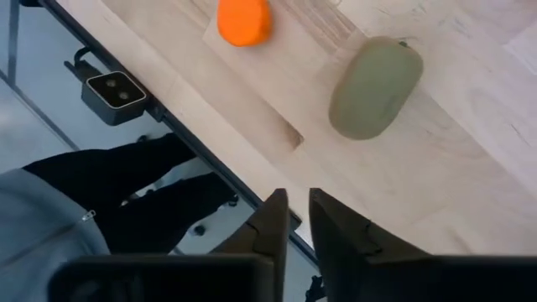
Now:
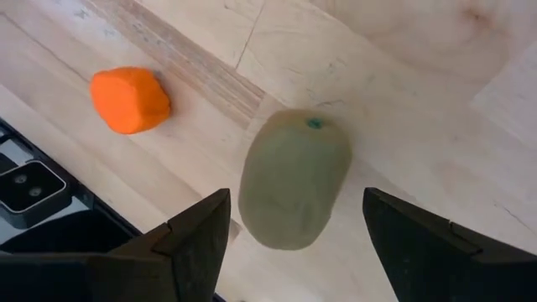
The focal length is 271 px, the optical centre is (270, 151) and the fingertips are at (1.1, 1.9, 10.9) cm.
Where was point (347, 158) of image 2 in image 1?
[419, 75]
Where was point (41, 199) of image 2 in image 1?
[128, 102]
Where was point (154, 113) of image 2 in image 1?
[265, 32]
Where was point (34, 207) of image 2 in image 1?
[124, 107]
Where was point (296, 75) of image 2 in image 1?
[384, 15]
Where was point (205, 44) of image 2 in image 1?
out of view
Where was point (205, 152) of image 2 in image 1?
[289, 72]
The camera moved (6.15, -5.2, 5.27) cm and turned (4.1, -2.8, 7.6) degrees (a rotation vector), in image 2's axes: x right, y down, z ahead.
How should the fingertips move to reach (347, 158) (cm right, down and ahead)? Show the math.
Same point in image 1: (419, 75)
Lens distortion: small
Without the rotation = (419, 75) rotated by (-4.1, 2.8, -7.6) degrees = (423, 74)
Parallax in y = 74 - 158 = -84 px
Pixels from centre = 74 - 151 = -77 px
Depth = (focal length * move down - pixels from centre * move ahead) / parallax = (271 * (-5.2) - (-77) * 5.27) / (-84) = (-1409.2 - (-405.79)) / (-84) = -1003.41 / (-84) = 11.9 cm
Right of the camera = (x - centre x) * depth / focal length = (347 - 270) * 11.9 / 271 = 3.4 cm
Down from the camera = (y - centre y) * depth / focal length = (158 - 151) * 11.9 / 271 = 0.3 cm
From the fingertips = (right, down, depth) - fingertips = (3.4, 0.3, 11.9) - (1.1, 1.9, 10.9) = (2.3, -1.6, 1.0) cm
Between the fingers? maybe
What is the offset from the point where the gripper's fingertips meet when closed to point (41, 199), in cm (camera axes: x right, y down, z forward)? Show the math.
Same point in image 1: (128, 102)
Lens distortion: small
Without the rotation = (128, 102) rotated by (-4.1, 2.8, -7.6) degrees = (142, 140)
Parallax in x = 142 - 41 = 101 px
Pixels from centre = 142 - 270 = -128 px
Depth = (focal length * move right - pixels from centre * move ahead) / parallax = (271 * 6.15 - (-128) * 5.27) / 101 = (1666.65 - (-674.56)) / 101 = 2341.21 / 101 = 23.2 cm
Right of the camera ~ -19.9 cm
Down from the camera ~ 4.2 cm
From the fingertips = (right, down, depth) - fingertips = (-19.9, 4.2, 23.2) - (1.1, 1.9, 10.9) = (-21.0, 2.3, 12.3) cm
Between the fingers? no
